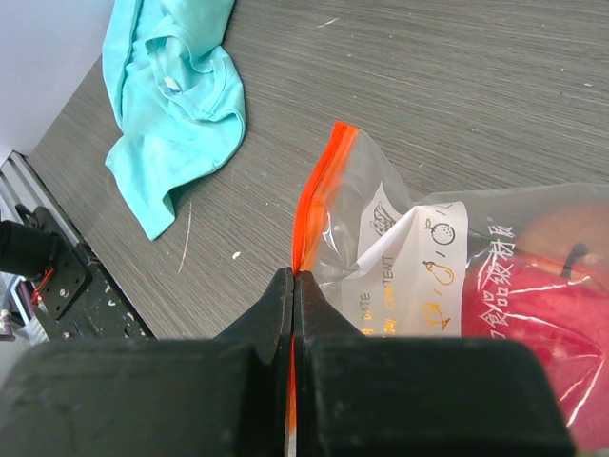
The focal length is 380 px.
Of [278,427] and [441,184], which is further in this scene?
[441,184]

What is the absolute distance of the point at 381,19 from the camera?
371 mm

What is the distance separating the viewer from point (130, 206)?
443mm

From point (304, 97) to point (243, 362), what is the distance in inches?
14.89

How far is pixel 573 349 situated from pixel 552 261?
2.16 inches

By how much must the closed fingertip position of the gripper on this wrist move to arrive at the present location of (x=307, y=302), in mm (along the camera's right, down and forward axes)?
(5, 2, -45)

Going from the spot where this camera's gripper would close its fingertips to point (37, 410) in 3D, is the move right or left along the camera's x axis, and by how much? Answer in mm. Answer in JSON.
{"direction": "left", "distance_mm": 20}

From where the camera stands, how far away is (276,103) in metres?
0.401

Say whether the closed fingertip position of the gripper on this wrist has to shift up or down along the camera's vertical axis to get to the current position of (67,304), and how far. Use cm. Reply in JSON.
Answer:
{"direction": "down", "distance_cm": 6.7}

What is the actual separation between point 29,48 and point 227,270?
0.581 m

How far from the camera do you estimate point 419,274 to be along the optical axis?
15.3 cm

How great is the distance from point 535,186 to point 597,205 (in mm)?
37

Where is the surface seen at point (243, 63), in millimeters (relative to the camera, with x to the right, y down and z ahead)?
(-68, -205, 449)

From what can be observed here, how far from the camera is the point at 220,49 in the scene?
468 millimetres

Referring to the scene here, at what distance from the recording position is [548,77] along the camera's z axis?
27.6 centimetres

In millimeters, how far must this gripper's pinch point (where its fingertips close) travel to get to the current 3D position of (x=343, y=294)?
22

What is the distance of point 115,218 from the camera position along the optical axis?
1.525 feet

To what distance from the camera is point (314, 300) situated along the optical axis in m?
0.107

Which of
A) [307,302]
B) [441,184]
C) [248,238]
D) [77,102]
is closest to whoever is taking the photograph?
[307,302]

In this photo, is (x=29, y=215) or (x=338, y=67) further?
(x=29, y=215)

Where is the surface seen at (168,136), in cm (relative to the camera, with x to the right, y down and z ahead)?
(-16.0, -11.7, 45.5)

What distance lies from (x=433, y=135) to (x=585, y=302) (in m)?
0.163

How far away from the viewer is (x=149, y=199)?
17.16 inches

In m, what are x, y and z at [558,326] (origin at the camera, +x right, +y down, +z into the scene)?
(0.139, 0.050, 0.199)

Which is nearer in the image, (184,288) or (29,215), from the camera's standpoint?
(184,288)

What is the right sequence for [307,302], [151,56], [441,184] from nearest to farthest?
[307,302], [441,184], [151,56]

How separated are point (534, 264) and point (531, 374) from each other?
0.732 feet
